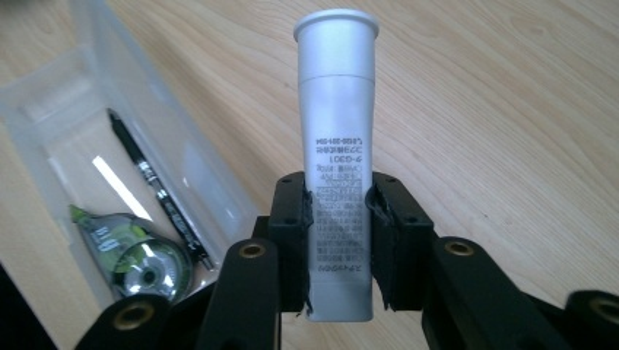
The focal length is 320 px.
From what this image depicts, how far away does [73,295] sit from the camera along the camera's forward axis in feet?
0.684

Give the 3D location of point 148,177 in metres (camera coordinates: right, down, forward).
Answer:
(-0.113, 0.002, 0.222)

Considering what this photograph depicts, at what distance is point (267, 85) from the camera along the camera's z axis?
0.829ft

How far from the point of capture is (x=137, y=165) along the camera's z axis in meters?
0.225

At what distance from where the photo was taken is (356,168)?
8.9 cm

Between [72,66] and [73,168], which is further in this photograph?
[72,66]

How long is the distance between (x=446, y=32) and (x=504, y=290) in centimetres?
26.4

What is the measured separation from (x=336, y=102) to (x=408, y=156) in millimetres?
159

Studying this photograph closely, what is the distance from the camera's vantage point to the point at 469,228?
0.713ft

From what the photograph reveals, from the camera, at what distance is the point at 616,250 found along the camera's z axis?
212 millimetres

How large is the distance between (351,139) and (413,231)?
0.031 meters

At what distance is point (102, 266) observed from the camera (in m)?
0.203

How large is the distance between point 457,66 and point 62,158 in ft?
1.036

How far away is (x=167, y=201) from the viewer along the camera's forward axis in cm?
22.2

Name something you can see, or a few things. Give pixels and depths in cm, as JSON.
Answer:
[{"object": "case", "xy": [44, 110], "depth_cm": 24.8}, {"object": "silvery-white tube", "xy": [336, 146], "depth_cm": 8.9}]

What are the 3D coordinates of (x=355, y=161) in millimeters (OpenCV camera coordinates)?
(13, -4, 89)

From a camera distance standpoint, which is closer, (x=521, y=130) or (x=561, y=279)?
(x=561, y=279)

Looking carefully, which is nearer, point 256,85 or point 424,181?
point 424,181
